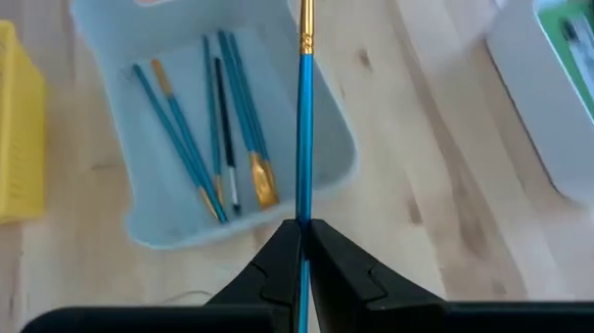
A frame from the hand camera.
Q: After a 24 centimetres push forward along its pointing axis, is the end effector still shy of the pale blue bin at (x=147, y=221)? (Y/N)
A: N
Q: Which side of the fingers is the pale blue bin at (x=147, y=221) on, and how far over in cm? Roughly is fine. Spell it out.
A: left by eleven centimetres
